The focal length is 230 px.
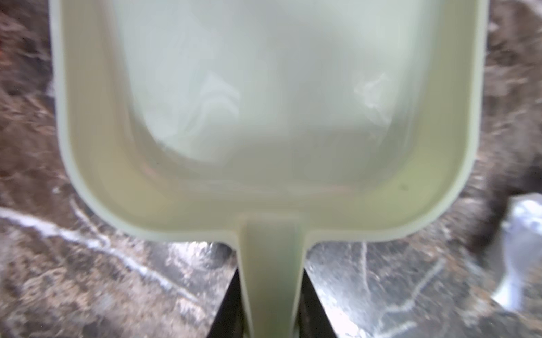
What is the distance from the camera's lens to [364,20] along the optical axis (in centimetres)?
9.2

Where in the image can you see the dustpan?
[268,92]

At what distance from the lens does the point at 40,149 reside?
10.3 centimetres

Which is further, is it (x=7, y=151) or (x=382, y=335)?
(x=382, y=335)

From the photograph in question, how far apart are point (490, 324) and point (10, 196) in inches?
9.55

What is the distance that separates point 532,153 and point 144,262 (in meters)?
0.192

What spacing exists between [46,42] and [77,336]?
131mm

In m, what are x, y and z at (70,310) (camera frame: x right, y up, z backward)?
(-0.097, -0.064, -0.118)

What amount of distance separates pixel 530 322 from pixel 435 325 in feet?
0.166

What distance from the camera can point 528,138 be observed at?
0.356 feet

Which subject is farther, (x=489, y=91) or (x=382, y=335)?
(x=382, y=335)

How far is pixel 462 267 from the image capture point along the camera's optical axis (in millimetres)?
120

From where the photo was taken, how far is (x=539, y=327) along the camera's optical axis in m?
0.128

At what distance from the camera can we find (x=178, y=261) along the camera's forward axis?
115 mm

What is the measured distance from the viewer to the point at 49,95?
0.099m

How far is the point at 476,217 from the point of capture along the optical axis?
0.377ft

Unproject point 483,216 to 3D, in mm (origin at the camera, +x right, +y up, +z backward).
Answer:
(104, -21, -115)
